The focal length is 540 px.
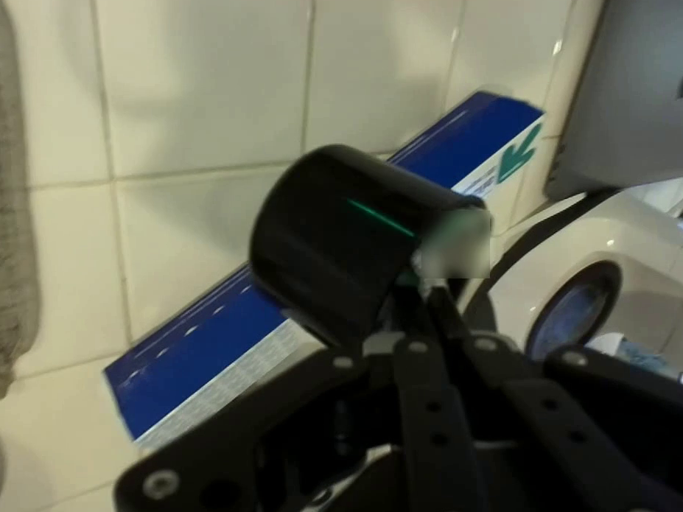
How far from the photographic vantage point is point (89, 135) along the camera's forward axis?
0.26m

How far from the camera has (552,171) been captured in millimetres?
498

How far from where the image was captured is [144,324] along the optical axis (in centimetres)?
33.3

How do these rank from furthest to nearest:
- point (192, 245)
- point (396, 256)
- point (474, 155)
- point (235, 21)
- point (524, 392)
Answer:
1. point (474, 155)
2. point (192, 245)
3. point (235, 21)
4. point (396, 256)
5. point (524, 392)

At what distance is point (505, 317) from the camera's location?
19.86 inches

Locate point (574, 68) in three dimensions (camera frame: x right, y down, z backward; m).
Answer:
(0.190, -0.154, -0.449)

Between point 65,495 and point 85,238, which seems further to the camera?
point 65,495

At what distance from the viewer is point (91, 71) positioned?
0.25m

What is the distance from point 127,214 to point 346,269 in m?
0.18

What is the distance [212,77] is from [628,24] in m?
0.36

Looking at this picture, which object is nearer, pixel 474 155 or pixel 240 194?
pixel 240 194

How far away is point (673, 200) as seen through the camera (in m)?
0.65

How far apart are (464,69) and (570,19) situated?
0.356ft

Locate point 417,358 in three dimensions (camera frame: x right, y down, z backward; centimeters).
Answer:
(1.7, 2.3, -12.2)

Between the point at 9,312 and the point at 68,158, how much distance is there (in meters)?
0.09

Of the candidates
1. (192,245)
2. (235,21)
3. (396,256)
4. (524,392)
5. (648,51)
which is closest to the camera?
(524,392)

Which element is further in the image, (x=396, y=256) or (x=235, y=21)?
(x=235, y=21)

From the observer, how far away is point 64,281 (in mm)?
291

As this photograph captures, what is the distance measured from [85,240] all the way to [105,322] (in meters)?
0.06

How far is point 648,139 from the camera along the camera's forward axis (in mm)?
553

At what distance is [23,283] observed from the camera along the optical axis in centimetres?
27.5

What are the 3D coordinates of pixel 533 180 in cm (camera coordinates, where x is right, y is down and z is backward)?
(17.1, -6.8, -48.9)
